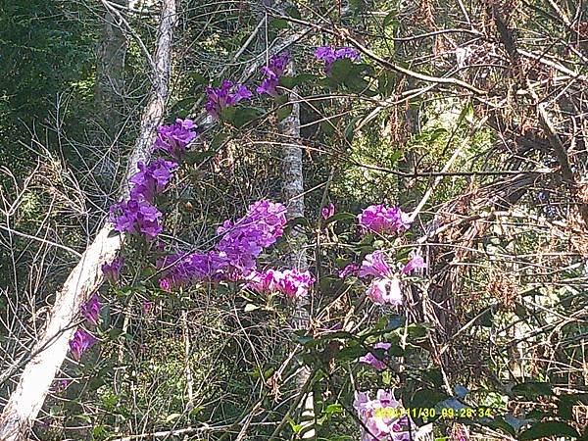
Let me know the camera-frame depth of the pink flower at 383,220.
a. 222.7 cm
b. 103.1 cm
a. 222.7 cm
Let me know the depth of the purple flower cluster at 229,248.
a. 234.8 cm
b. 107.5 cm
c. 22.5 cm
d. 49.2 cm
a. 234.8 cm
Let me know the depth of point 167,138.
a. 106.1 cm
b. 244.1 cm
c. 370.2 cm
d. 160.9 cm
b. 244.1 cm
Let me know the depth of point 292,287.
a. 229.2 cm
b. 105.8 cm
a. 229.2 cm
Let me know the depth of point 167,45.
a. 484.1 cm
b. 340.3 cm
b. 340.3 cm
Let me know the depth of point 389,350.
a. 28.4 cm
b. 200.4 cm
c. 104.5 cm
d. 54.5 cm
b. 200.4 cm
